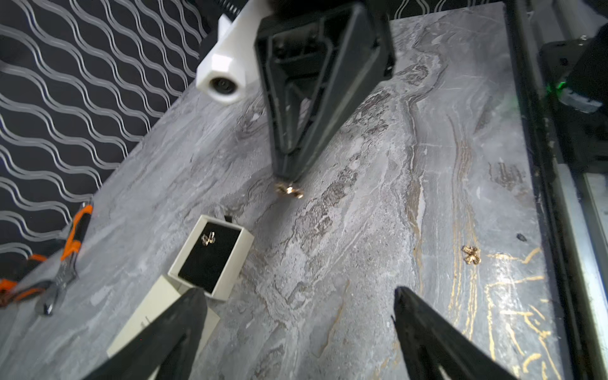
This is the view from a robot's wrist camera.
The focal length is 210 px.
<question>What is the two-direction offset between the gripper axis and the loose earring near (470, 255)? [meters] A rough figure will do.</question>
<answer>The alignment correction needed for the loose earring near (470, 255) in the gripper's own frame is 0.16 m to the right and 0.06 m down.</answer>
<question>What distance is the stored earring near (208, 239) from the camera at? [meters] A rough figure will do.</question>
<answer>About 0.27 m.</answer>
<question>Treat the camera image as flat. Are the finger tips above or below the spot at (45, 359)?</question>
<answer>The finger tips appear above the spot at (45, 359) in the camera image.</answer>
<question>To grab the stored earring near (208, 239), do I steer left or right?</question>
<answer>Left, as far as I can tell.</answer>
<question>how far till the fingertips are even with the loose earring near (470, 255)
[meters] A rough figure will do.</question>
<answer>About 0.09 m, forward only.</answer>
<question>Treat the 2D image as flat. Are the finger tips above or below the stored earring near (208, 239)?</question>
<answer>The finger tips appear below the stored earring near (208, 239) in the 2D image.</answer>
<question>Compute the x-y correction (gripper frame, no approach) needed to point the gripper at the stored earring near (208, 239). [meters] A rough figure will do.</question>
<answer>You'd move 0.12 m to the left and 0.10 m down.</answer>
